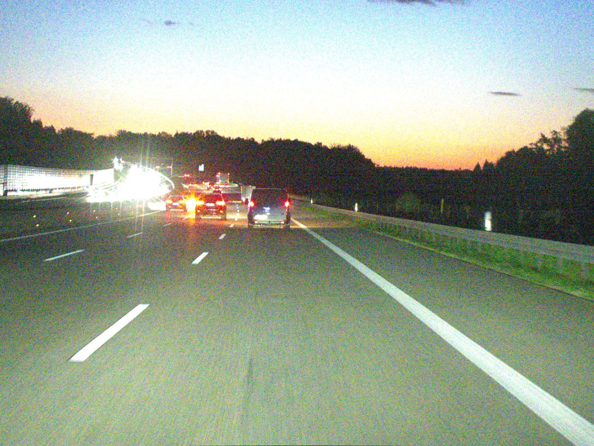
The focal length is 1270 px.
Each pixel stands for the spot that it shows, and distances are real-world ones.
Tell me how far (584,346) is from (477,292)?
7974 mm

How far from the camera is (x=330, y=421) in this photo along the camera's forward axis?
29.0 ft

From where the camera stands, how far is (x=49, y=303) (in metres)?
18.2

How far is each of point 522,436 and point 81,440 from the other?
2.88 metres

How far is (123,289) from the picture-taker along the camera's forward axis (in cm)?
2110

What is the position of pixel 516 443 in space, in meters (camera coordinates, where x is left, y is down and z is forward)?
(-1.41, 1.40, 8.15)

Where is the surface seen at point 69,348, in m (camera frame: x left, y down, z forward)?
(2.33, 1.27, 12.99)

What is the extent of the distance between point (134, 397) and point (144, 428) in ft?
4.51

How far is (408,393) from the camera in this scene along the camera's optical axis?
1017cm

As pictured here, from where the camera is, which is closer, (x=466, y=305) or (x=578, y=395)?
(x=578, y=395)

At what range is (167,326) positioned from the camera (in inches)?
598

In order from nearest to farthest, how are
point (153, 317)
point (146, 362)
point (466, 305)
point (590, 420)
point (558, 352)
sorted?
point (590, 420) → point (146, 362) → point (558, 352) → point (153, 317) → point (466, 305)

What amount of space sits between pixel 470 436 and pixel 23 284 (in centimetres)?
1453

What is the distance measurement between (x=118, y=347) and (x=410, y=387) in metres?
3.79

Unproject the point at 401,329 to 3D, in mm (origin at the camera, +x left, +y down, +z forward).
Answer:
(-1242, 1267, 15202)

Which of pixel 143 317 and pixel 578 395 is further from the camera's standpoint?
pixel 143 317

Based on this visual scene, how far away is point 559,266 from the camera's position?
27.4 m

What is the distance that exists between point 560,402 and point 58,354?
5.05 metres

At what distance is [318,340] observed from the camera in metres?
14.0

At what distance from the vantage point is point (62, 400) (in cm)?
955

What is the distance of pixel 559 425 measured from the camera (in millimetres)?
8885

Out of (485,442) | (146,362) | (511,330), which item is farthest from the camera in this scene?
(511,330)

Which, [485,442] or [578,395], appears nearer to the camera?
[485,442]
